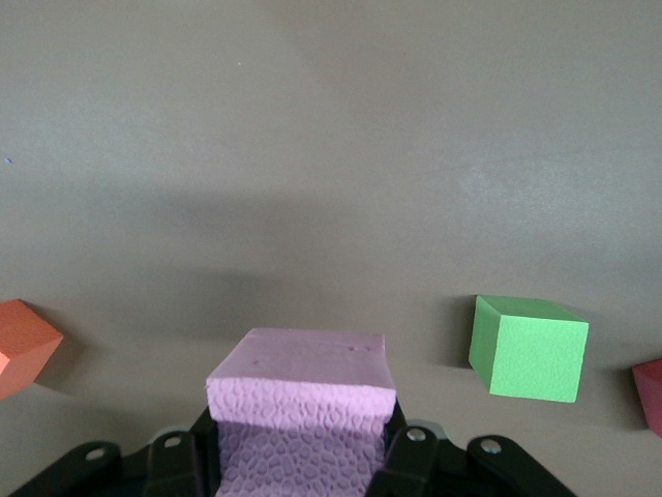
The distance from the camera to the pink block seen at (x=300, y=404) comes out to 0.123m.
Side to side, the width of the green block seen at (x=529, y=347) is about 0.081m.
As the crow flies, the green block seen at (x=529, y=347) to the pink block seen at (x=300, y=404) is 0.220m.
